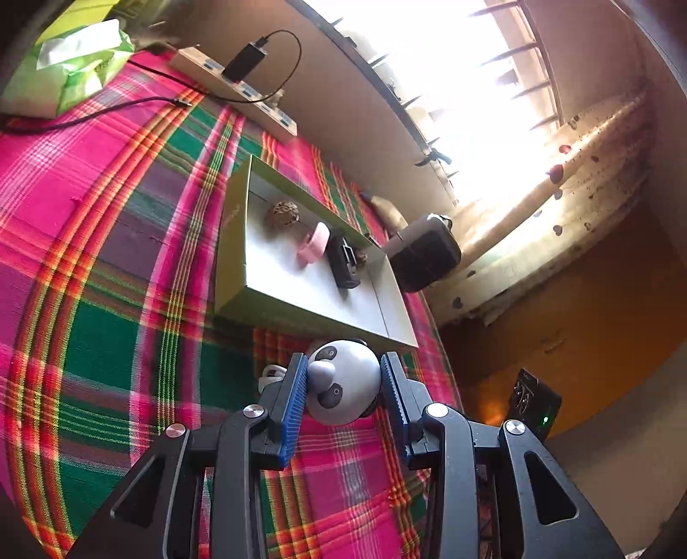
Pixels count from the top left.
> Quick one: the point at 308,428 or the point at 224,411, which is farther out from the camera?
The point at 308,428.
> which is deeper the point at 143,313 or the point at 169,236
The point at 169,236.
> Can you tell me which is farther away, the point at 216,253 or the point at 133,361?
The point at 216,253.
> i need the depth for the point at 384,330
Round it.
34 cm.
